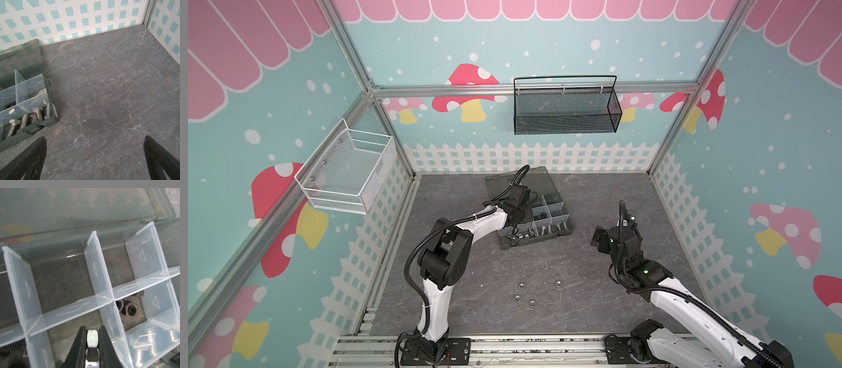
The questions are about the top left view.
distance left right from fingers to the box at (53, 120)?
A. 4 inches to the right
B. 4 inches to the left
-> B
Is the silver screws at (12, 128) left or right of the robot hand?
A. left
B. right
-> A
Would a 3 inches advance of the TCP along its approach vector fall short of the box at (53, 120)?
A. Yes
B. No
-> A
